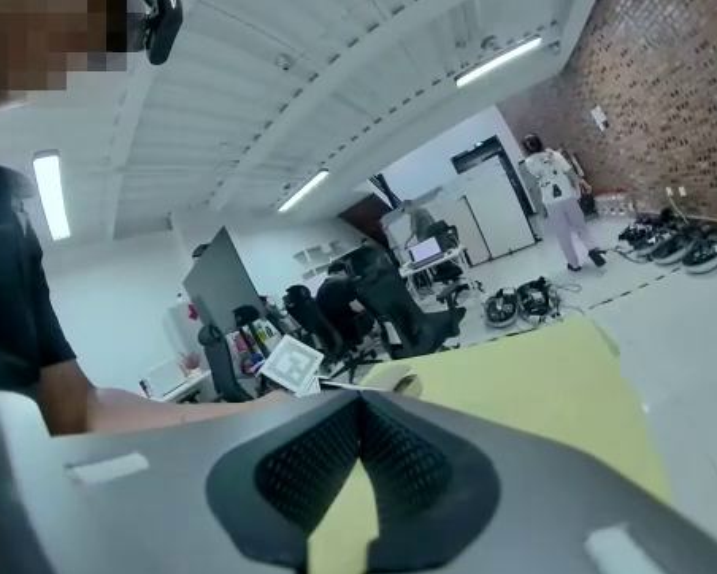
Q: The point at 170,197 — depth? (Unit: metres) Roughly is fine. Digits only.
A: 2.6
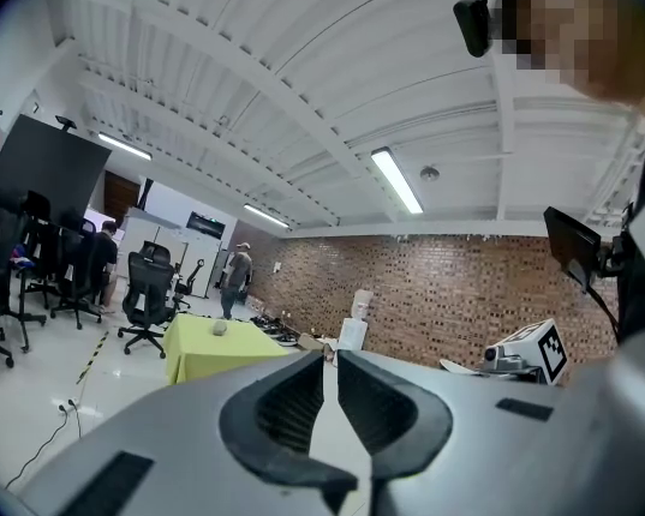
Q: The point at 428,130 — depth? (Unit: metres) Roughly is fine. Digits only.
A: 1.5
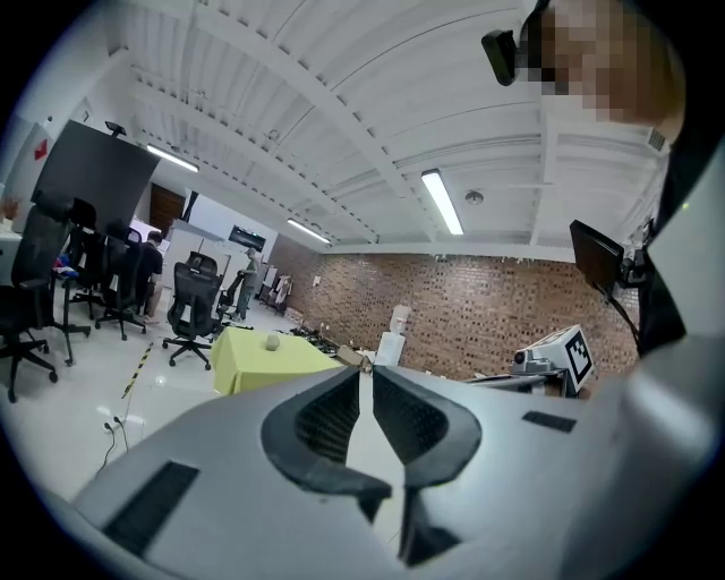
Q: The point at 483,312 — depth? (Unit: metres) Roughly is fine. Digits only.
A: 2.3
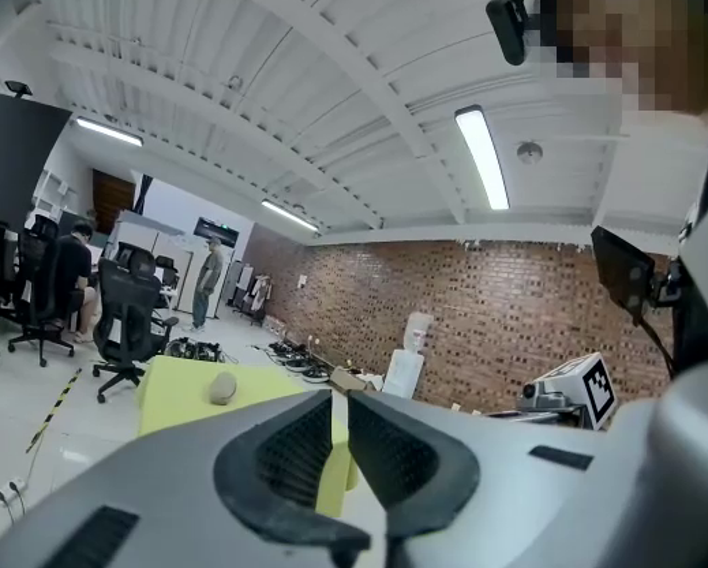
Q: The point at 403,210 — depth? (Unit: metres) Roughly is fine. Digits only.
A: 3.3
